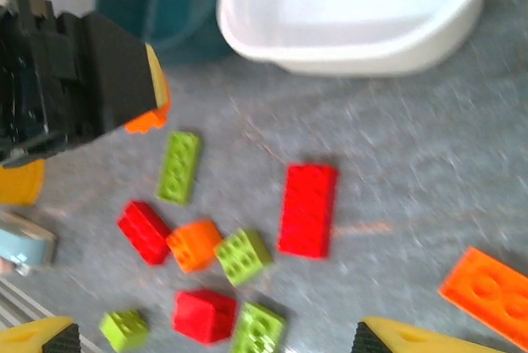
If the items were listed from top to bottom as they appear in the image, would the green square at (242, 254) come before the lime green lego at (260, 326)?
Answer:
Yes.
Turn the image upside down: which of the lime green lego at (260, 326) or the green square would now appear higher?
Answer:
The lime green lego.
